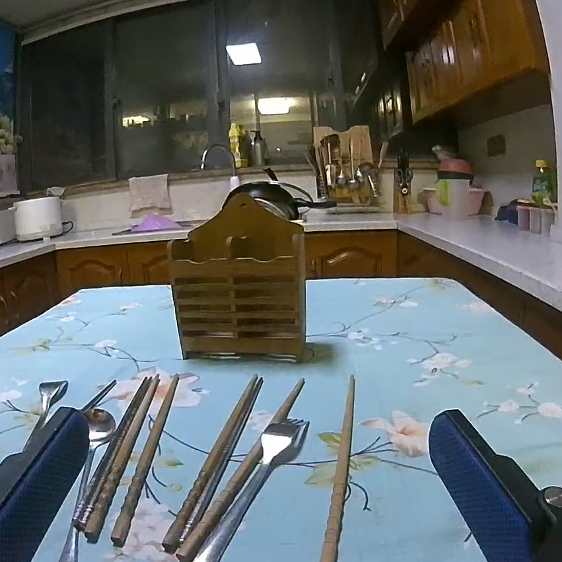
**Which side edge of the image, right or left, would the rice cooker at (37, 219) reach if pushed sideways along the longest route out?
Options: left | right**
right

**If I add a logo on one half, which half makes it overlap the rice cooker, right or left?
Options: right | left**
left

